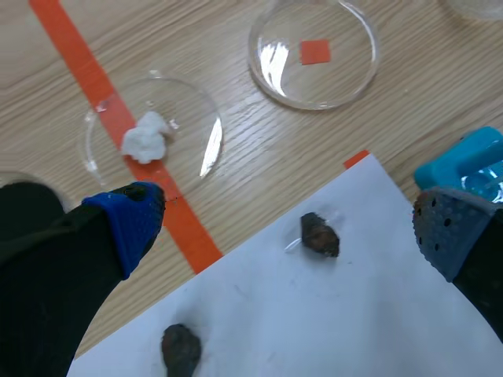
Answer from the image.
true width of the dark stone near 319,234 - 2.0 cm
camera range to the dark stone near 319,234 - 17.2 cm
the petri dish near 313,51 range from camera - 22.3 cm
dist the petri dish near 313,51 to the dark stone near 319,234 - 13.6 cm
